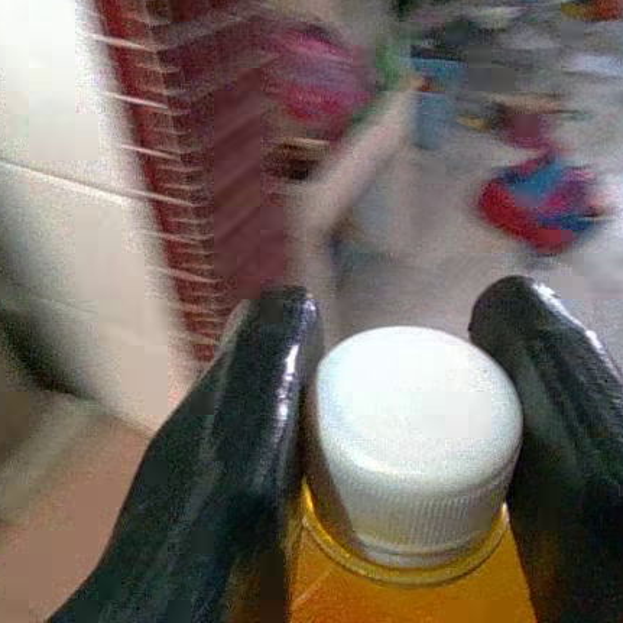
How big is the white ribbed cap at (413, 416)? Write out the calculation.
Physical size ~ 3.0 cm
Edges: (410, 567), (416, 329)
Apparent size = sqrt((416 - 410)**2 + (567 - 329)**2) = 238 px
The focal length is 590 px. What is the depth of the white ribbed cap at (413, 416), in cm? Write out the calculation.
Distance from the camera = focal length * physical size / apparent size = 590 * 3.0 / 238 = 7.4 cm
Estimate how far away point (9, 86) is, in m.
0.616
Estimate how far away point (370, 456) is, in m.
0.065
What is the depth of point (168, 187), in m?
0.570
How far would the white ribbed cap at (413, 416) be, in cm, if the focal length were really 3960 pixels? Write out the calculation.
Distance from the camera = focal length * physical size / apparent size = 3960 * 3.0 / 238 = 49.9 cm
